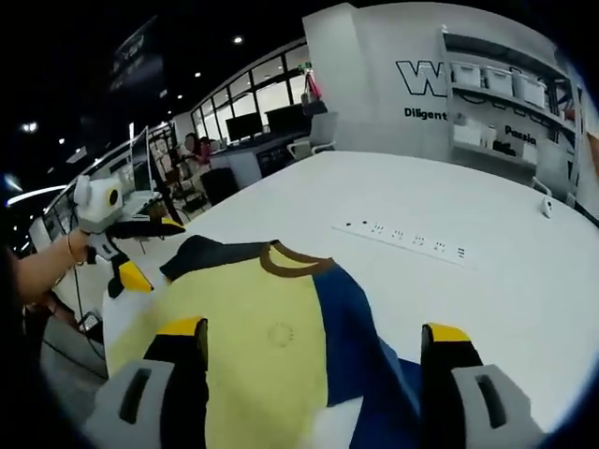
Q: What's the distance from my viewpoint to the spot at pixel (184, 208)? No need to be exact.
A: About 3.03 m.
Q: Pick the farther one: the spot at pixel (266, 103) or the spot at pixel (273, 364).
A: The spot at pixel (266, 103).
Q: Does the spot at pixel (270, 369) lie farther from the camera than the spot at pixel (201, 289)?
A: Nope.
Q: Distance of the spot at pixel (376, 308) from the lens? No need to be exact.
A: About 0.23 m.
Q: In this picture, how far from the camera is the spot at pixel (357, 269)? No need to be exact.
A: About 0.29 m.
